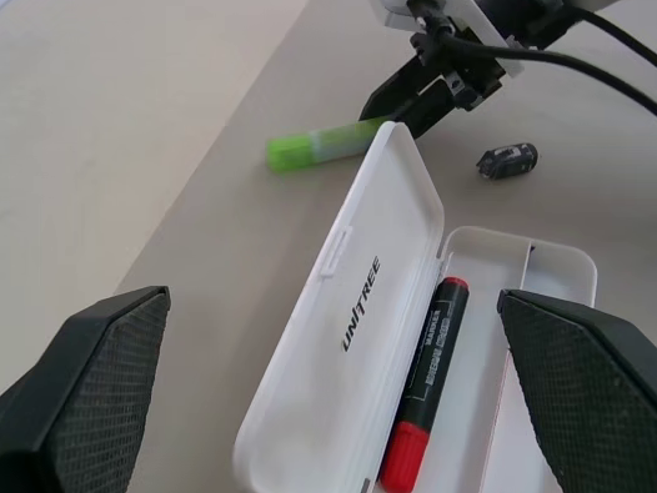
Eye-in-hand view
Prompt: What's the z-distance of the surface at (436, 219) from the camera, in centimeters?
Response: around 30.2cm

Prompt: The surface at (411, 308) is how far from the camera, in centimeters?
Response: around 26.9cm

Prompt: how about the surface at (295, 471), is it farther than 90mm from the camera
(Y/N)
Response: Y

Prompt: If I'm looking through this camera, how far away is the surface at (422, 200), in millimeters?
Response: around 290mm

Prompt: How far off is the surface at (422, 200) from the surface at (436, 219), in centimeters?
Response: around 1.9cm

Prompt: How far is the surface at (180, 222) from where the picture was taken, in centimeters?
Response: around 36.1cm

